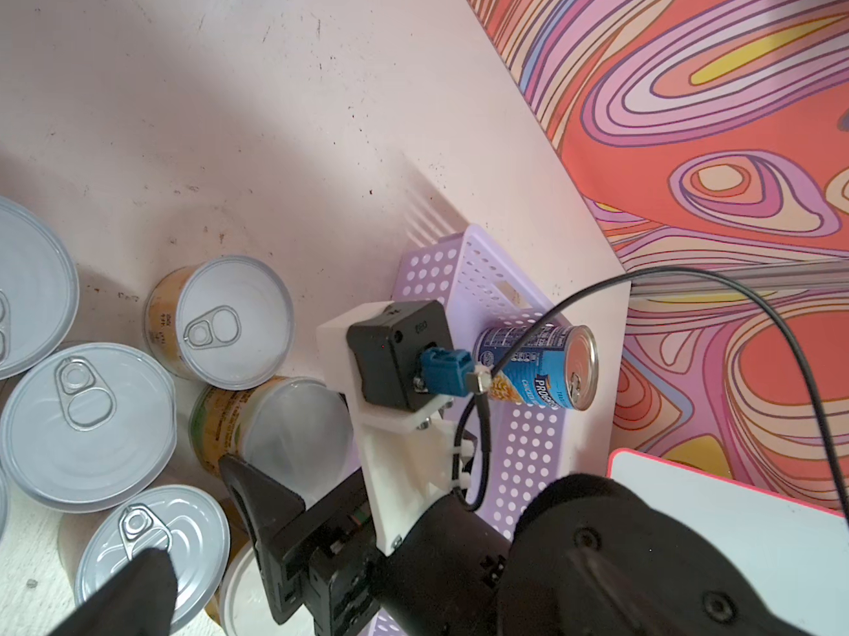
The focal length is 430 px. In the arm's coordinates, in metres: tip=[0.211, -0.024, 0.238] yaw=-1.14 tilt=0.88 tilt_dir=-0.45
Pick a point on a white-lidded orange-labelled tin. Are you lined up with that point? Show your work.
White-lidded orange-labelled tin: pixel (218, 312)
Where the gripper would land if it went straight down: (139, 448)
Gap right in the picture ≈ 0.042 m
Gap up in the picture ≈ 0.067 m
Picture right, in the arm's axes = (cos(yaw), sin(yaw)) = (cos(-1.14), sin(-1.14)) = (0.418, -0.909)
Picture up, in the arm's axes = (-sin(yaw), cos(yaw)) = (0.909, 0.418)
Move = gap right · picture right + gap up · picture up = 0.042 · (0.418, -0.909) + 0.067 · (0.909, 0.418) = (0.078, -0.010) m
Goal = tip + move = (0.211, -0.024) + (0.078, -0.010) = (0.289, -0.034) m
Distance to move = √(0.078² + (-0.010)²) = 0.079 m
Lined up (within 0.02 m)? 0.079 ≥ 0.02, so no
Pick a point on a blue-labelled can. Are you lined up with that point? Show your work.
Blue-labelled can: pixel (546, 377)
Where the gripper would land if it went straight down: (139, 448)
Gap right in the picture ≈ 0.382 m
Gap up in the picture ≈ 0.019 m
Picture right, in the arm's axes = (cos(yaw), sin(yaw)) = (cos(-1.14), sin(-1.14)) = (0.418, -0.909)
Picture up, in the arm's axes = (-sin(yaw), cos(yaw)) = (0.909, 0.418)
Move = gap right · picture right + gap up · picture up = 0.382 · (0.418, -0.909) + 0.019 · (0.909, 0.418) = (0.177, -0.339) m
Goal = tip + move = (0.211, -0.024) + (0.177, -0.339) = (0.388, -0.363) m
Distance to move = √(0.177² + (-0.339)²) = 0.382 m
Lined up (within 0.02 m)? 0.382 ≥ 0.02, so no
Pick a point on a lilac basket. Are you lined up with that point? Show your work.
Lilac basket: pixel (477, 304)
Where the gripper would land if it went straight down: (139, 448)
Gap right in the picture ≈ 0.374 m
Gap up in the picture ≈ 0.096 m
Picture right, in the arm's axes = (cos(yaw), sin(yaw)) = (cos(-1.14), sin(-1.14)) = (0.418, -0.909)
Picture up, in the arm's axes = (-sin(yaw), cos(yaw)) = (0.909, 0.418)
Move = gap right · picture right + gap up · picture up = 0.374 · (0.418, -0.909) + 0.096 · (0.909, 0.418) = (0.244, -0.300) m
Goal = tip + move = (0.211, -0.024) + (0.244, -0.300) = (0.455, -0.324) m
Distance to move = √(0.244² + (-0.300)²) = 0.387 m
Lined up (within 0.02 m)? 0.387 ≥ 0.02, so no
